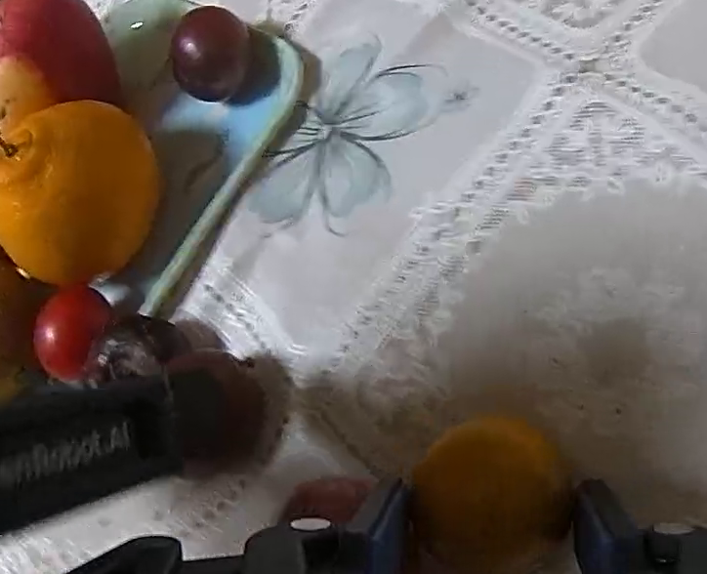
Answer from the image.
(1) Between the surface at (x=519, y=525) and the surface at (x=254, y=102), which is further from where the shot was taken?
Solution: the surface at (x=254, y=102)
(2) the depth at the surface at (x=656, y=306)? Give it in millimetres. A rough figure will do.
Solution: 175 mm
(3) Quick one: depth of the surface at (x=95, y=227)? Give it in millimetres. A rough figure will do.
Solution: 246 mm
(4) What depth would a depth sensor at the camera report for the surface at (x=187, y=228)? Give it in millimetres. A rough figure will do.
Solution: 270 mm
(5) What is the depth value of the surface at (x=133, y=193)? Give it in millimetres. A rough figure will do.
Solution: 253 mm
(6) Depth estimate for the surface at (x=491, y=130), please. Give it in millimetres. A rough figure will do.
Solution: 218 mm
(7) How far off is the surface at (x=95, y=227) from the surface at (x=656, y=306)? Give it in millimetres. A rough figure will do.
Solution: 185 mm
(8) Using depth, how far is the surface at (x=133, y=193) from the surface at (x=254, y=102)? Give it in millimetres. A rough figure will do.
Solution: 62 mm
